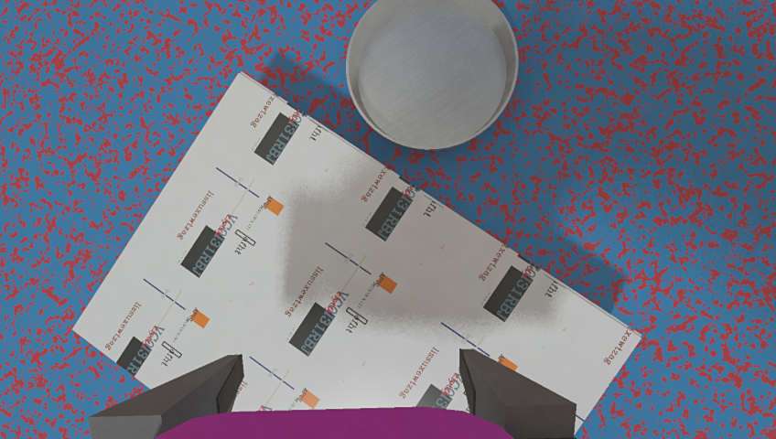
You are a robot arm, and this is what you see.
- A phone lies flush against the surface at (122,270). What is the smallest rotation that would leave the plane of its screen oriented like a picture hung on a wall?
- 90°
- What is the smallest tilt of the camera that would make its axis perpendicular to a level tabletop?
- 6°
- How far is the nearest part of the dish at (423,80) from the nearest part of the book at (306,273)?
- 11 mm
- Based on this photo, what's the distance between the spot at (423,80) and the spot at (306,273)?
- 96 mm
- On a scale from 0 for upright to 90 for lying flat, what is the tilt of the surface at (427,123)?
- 90°
